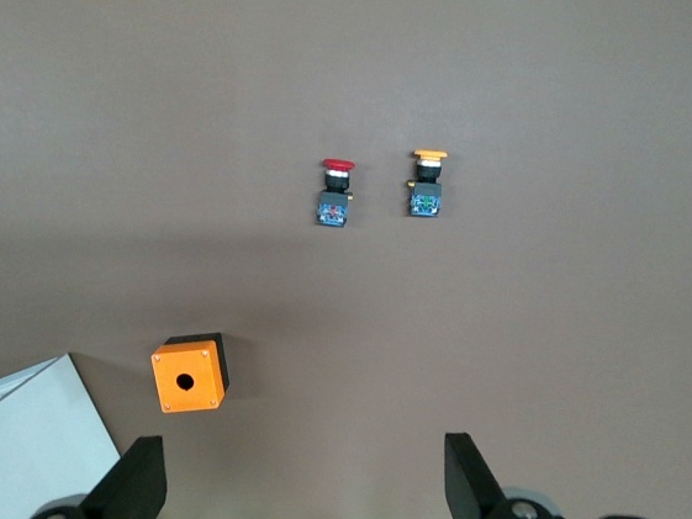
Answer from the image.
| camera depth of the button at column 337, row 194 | 22.4 inches |
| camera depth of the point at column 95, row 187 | 23.2 inches |
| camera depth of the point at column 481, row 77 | 22.4 inches |
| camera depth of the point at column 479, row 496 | 4.5 inches |
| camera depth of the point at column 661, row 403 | 25.6 inches |
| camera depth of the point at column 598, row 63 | 22.3 inches |
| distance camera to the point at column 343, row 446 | 26.0 inches |
